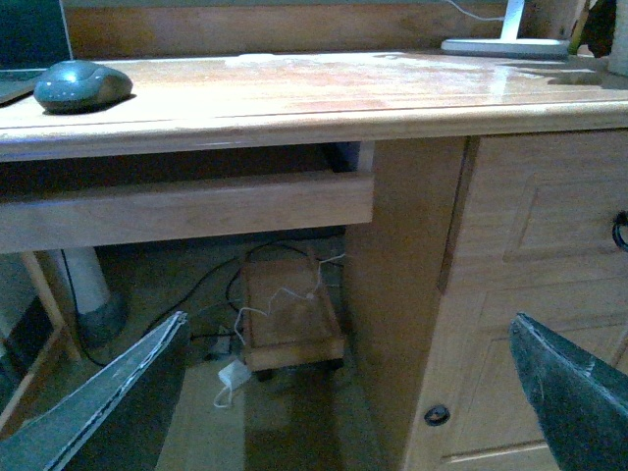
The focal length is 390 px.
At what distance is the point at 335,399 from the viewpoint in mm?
926

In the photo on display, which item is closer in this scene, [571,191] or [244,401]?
[571,191]

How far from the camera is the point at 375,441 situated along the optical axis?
2.762ft

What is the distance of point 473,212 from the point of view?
40.1 centimetres

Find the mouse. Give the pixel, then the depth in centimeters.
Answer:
(81, 84), 32.3 centimeters

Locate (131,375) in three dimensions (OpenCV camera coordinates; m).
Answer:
(-0.035, 0.026, 0.075)

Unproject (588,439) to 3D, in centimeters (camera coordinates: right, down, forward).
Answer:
(5.4, 3.9, 7.6)

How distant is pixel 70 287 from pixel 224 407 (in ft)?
1.696

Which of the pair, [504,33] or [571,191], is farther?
[504,33]

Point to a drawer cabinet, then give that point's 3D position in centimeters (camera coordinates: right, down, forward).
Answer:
[529,294], at (26.4, 6.7, 47.6)

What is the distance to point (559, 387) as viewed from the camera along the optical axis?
0.271 ft

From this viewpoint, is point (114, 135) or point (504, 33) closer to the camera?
point (114, 135)

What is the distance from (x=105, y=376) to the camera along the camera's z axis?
74 millimetres

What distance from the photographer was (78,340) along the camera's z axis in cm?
105.6

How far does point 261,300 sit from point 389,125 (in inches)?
33.60

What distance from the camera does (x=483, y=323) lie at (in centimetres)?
49.5

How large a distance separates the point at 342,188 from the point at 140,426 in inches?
11.11

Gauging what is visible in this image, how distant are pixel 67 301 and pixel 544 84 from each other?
44.26 inches

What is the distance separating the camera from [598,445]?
74 millimetres
